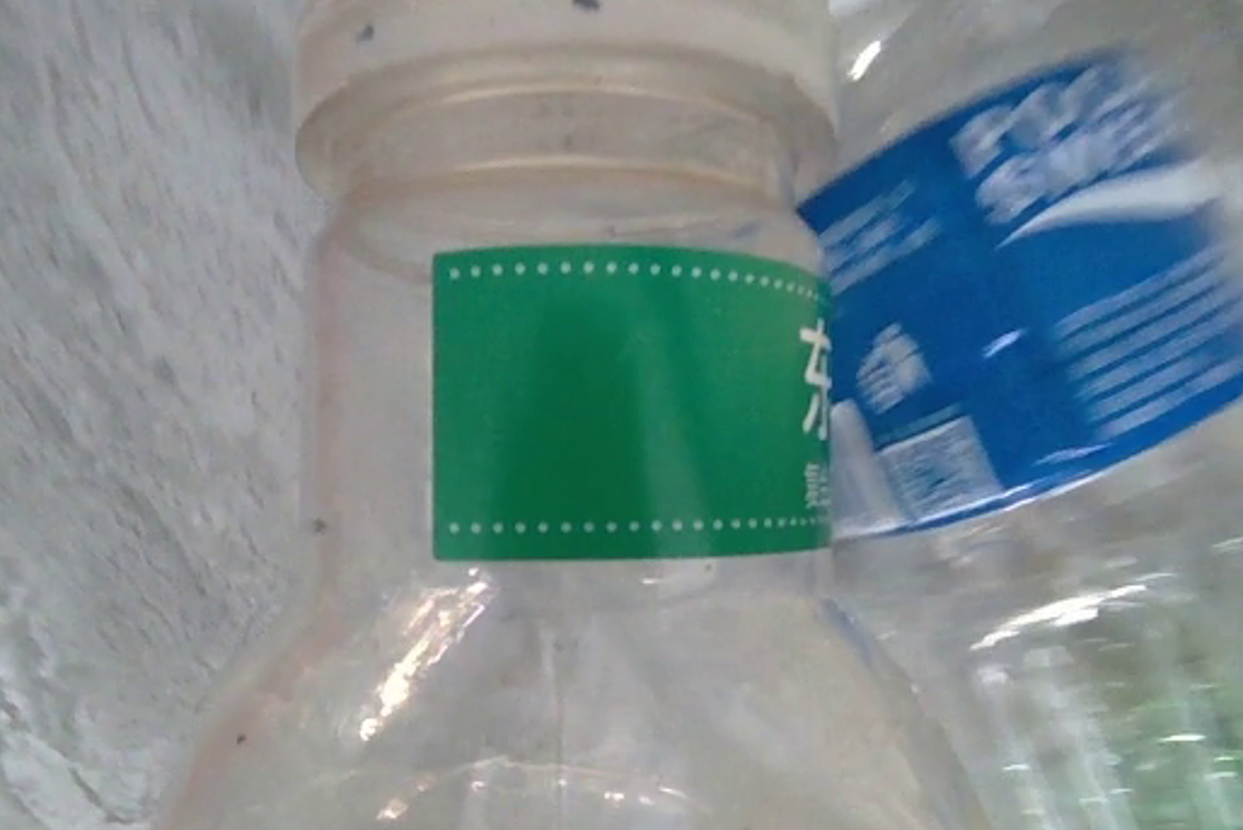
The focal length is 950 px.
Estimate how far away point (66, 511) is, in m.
0.155
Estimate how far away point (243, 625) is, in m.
0.158
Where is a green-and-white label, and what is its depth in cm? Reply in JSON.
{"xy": [634, 393], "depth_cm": 7.1}
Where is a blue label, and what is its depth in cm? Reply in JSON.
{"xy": [1043, 303], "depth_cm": 11.2}
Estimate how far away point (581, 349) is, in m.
0.071
